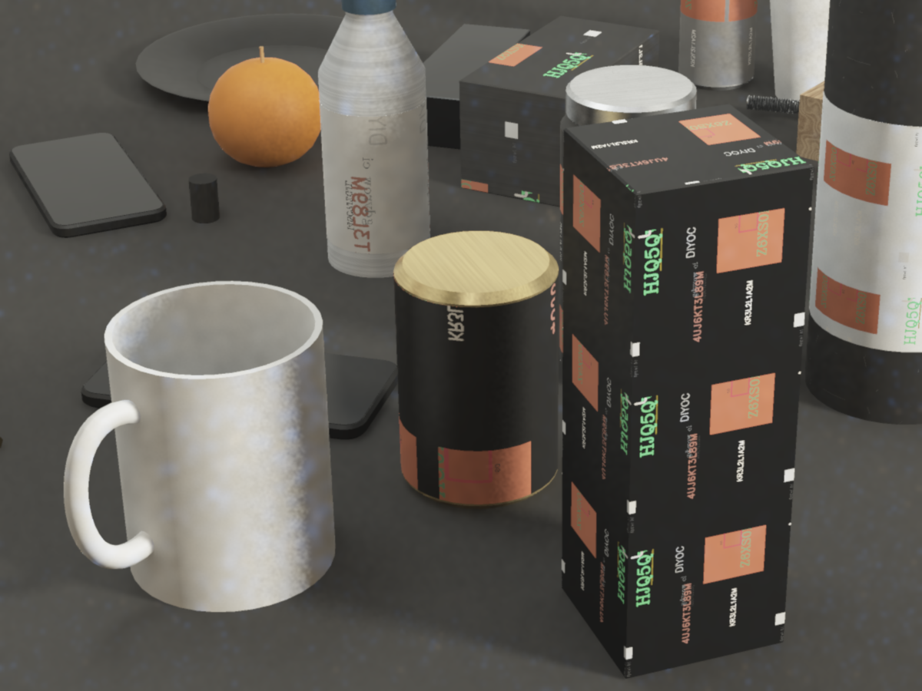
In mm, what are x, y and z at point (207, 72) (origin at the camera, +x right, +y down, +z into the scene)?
(-183, -197, 1451)

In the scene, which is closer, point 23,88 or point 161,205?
point 161,205

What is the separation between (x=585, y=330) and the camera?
0.782m

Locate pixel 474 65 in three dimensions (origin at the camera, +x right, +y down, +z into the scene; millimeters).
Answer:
(9, -189, 1360)

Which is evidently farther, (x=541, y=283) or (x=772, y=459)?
(x=541, y=283)

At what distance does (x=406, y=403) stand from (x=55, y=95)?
0.607 metres

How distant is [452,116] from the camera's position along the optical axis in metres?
1.310

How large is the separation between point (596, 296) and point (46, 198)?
1.865ft

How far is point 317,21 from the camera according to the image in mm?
1521

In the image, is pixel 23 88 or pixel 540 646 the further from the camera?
pixel 23 88

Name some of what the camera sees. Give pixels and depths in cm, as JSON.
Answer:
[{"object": "bottle", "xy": [373, 141], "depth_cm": 110.9}, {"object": "mug", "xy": [213, 447], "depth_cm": 81.8}]

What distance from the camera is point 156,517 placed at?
84.2 centimetres

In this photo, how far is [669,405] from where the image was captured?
75.5 cm

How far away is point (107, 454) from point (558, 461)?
218 millimetres

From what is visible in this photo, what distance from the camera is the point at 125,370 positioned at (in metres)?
0.817

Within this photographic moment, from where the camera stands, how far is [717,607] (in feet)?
2.645

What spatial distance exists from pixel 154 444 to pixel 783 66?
2.257 feet

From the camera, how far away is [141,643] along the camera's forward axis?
0.835 meters
